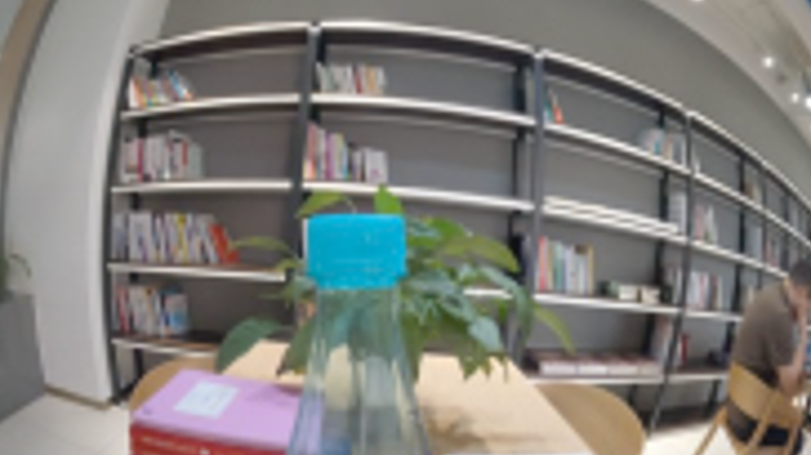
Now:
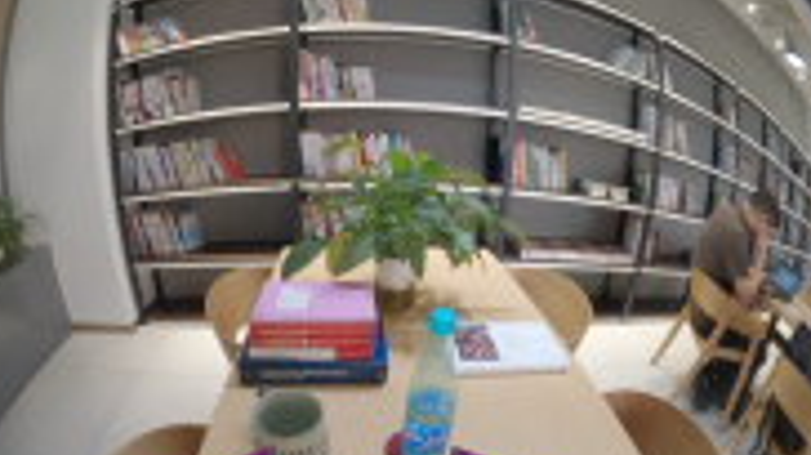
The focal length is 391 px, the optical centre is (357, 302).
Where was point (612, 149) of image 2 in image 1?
[641, 244]
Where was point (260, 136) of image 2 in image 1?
[260, 218]
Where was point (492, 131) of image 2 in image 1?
[514, 228]
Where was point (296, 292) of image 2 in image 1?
[217, 390]
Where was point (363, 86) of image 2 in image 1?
[375, 172]
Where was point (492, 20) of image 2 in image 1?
[516, 101]
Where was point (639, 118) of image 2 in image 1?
[668, 208]
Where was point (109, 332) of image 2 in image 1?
[80, 403]
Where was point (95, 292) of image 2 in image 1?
[71, 357]
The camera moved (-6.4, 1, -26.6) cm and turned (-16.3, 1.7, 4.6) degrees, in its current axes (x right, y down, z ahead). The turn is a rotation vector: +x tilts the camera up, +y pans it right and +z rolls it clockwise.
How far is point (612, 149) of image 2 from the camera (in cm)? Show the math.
Match in image 1: (641, 244)
Lens distortion: too large to triangulate
Depth ~ 201.7 cm
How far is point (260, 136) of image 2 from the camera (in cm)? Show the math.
Match in image 1: (260, 218)
Lens distortion: too large to triangulate
Depth ~ 205.3 cm
